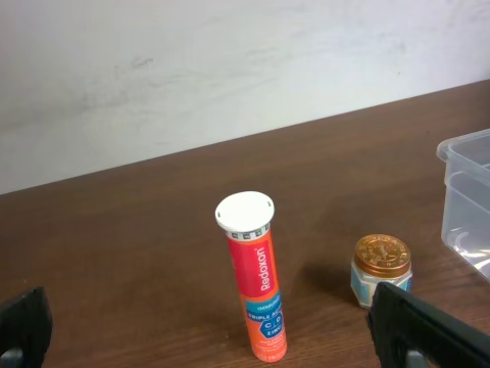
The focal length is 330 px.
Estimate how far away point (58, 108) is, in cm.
56.3
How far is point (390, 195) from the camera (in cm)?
39.0
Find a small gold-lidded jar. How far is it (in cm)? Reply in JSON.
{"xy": [381, 264], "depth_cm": 24.0}
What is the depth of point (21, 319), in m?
0.081
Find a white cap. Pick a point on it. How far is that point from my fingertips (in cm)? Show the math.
Where the fingertips would meet: pixel (210, 302), depth ≈ 9.5 cm
White cap: pixel (245, 210), depth ≈ 18.3 cm
Forward = object depth − fingertip depth = 18.3 − 9.5 = 8.8 cm
Right of the fingertips ≈ 1.8 cm
Down from the fingertips ≈ -2.0 cm
Straight-line distance = √(forward² + right² + down²) = √(8.8² + 1.8² + (-2.0)²) = 9.2 cm
